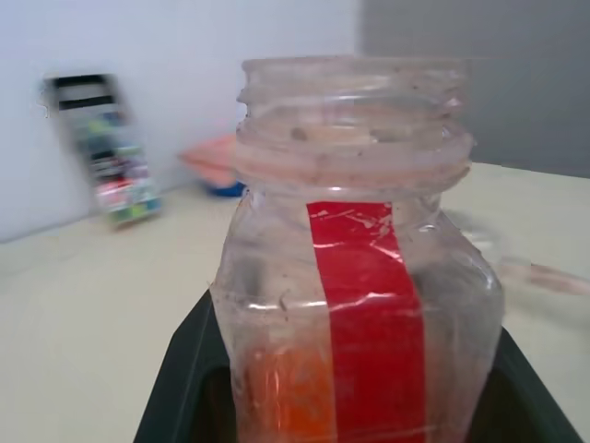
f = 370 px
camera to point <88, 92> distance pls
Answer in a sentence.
In camera coordinates, point <88, 92> has a depth of 50.1cm.
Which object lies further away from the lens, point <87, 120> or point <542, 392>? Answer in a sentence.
Of point <87, 120> and point <542, 392>, the one with the larger depth is point <87, 120>.
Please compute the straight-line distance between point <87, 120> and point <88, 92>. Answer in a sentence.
Point <87, 120> and point <88, 92> sit about 4.1cm from each other.
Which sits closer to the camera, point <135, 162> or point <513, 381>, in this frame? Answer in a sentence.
Of point <135, 162> and point <513, 381>, nearest the camera position is point <513, 381>.
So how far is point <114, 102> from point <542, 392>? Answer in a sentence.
The segment joining point <114, 102> and point <542, 392> has a length of 57.9cm.
